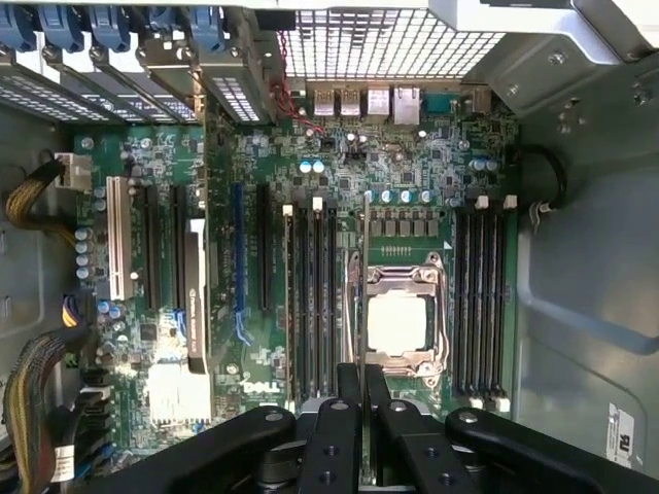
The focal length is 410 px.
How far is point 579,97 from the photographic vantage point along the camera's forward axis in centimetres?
20.0

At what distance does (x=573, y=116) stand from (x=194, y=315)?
240mm

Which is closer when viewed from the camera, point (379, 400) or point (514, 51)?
point (379, 400)

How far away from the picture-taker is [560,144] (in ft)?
0.809

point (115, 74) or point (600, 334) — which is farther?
point (600, 334)

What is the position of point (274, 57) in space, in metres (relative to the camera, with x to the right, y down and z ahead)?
(-0.029, -0.105, 0.217)

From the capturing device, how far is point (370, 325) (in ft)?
0.967

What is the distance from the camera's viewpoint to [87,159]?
0.928 feet

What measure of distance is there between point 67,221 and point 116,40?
0.165m

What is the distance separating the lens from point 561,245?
0.827 ft

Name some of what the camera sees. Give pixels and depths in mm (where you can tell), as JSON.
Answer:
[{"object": "silver CPU", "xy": [396, 319], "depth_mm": 294}, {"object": "ram", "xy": [367, 278]}]

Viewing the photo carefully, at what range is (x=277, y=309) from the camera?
299 millimetres

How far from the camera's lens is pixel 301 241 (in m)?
0.290

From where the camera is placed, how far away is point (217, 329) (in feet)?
0.784

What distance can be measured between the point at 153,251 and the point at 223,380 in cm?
10.7

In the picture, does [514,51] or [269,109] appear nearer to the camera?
[514,51]

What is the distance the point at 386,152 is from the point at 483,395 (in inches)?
7.55

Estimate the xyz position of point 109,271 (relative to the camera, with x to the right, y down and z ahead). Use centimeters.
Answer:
(-15.1, 1.3, 27.8)
